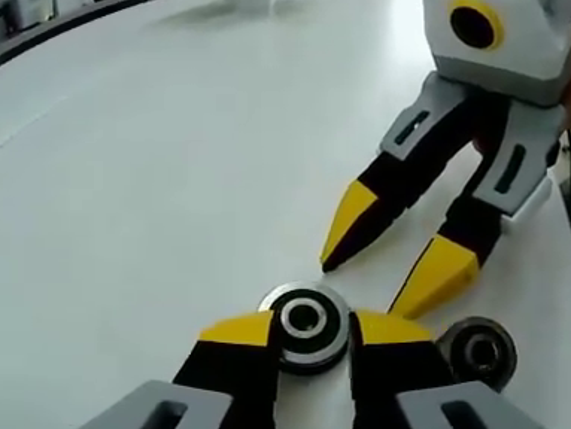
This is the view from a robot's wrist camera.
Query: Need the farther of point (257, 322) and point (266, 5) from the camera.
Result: point (266, 5)
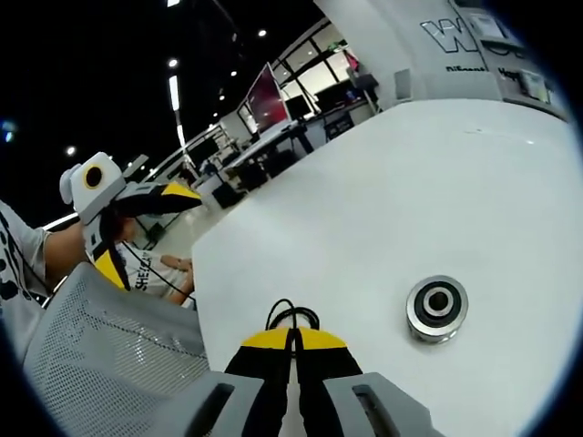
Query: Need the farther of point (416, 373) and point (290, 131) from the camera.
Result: point (290, 131)
